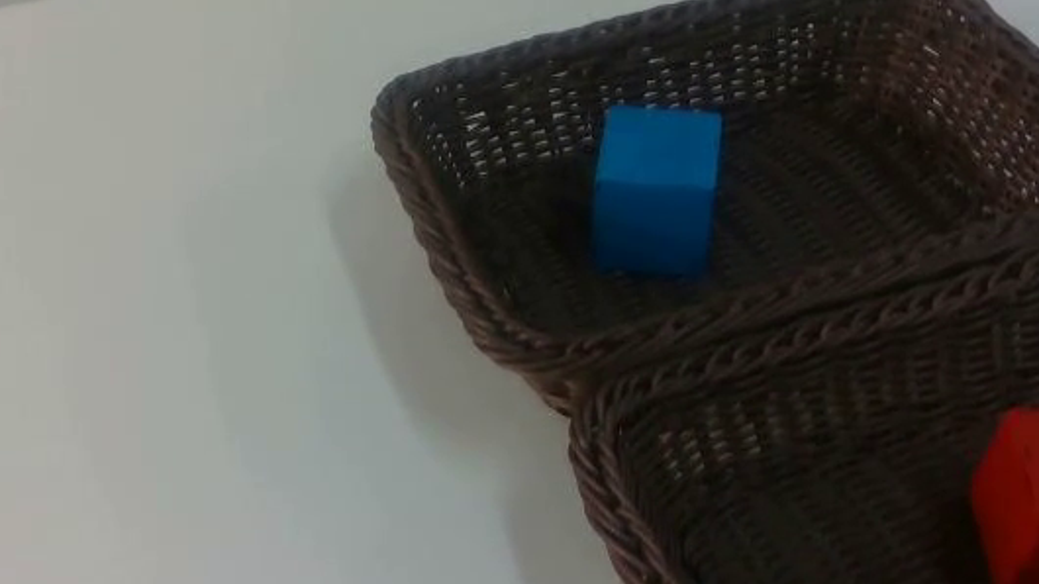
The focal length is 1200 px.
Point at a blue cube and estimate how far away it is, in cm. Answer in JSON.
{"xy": [657, 151], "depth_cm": 49.8}
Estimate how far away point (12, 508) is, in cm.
47.4
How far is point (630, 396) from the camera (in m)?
0.43
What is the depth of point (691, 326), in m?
0.43
